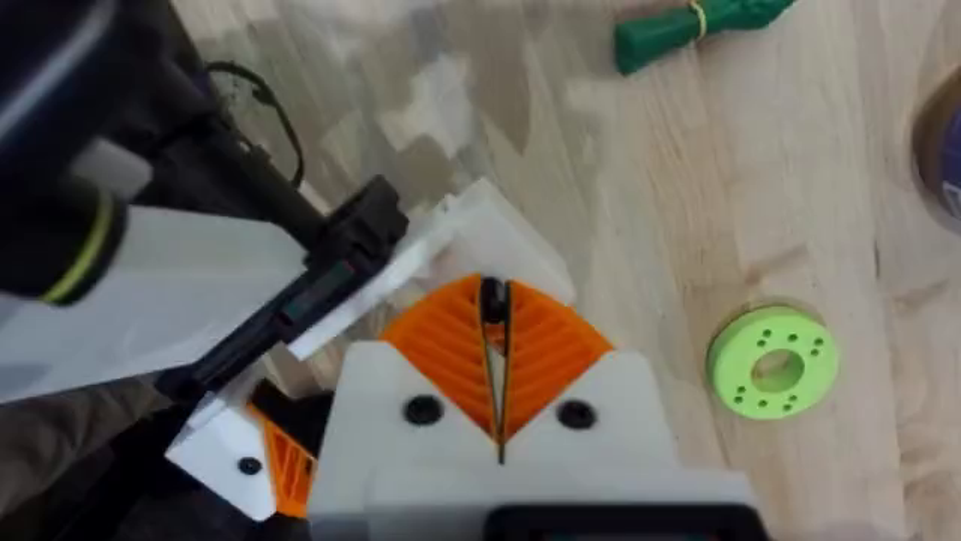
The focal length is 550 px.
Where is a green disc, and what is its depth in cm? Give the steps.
Position in the image: (772, 355)
Edge pixels: (711, 383), (834, 342)
Apparent span = sqrt((834 - 711)^2 + (383 - 342)^2) = 130 px
Actual span: about 8.8 cm
Distance from the camera = focal length * actual span / apparent span = 550 * 8.8 / 130 = 37.2 cm
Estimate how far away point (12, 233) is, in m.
0.079
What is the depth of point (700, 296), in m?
0.395
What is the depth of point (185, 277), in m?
0.135
